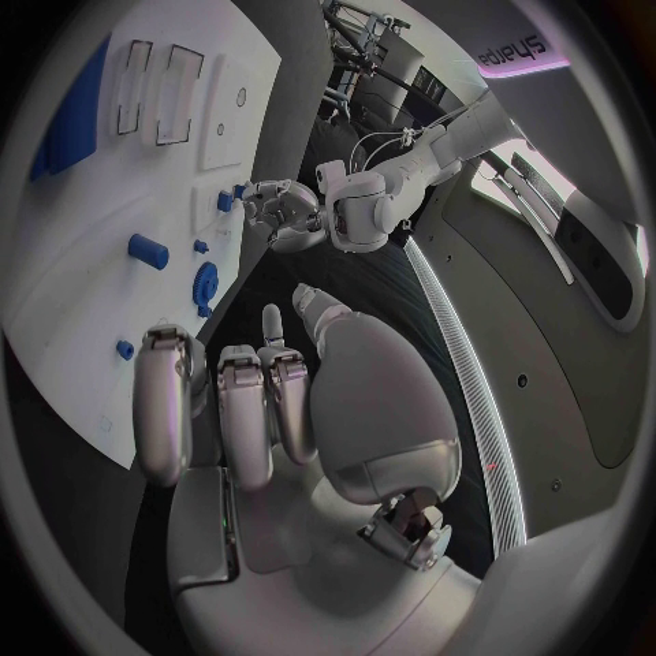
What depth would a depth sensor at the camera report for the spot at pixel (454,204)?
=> about 1.70 m
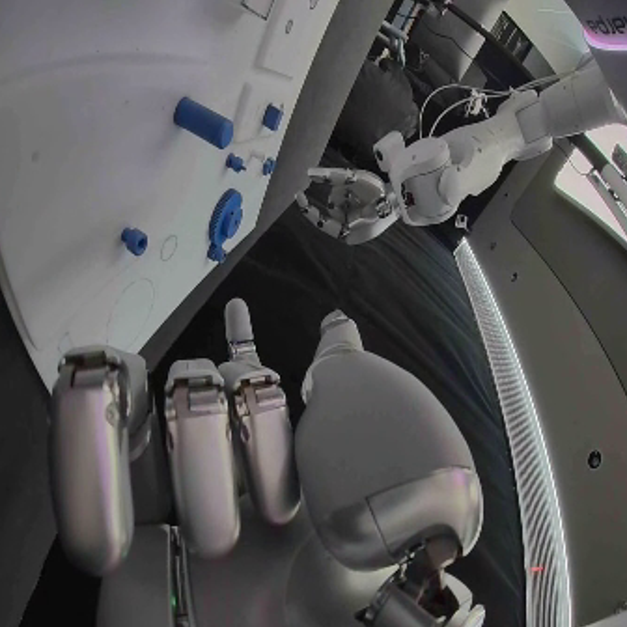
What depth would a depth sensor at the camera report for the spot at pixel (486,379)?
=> about 1.44 m
